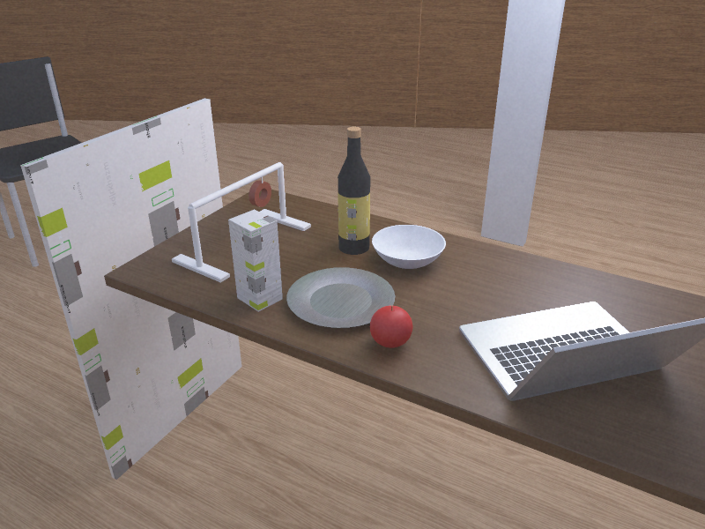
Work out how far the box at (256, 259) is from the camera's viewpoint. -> 1.23 m
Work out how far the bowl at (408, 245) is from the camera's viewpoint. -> 1.51 m
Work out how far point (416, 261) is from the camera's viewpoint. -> 1.38 m
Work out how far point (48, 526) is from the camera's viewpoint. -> 1.74 m
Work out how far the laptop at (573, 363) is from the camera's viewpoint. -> 0.96 m
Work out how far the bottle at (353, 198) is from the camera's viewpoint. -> 1.42 m
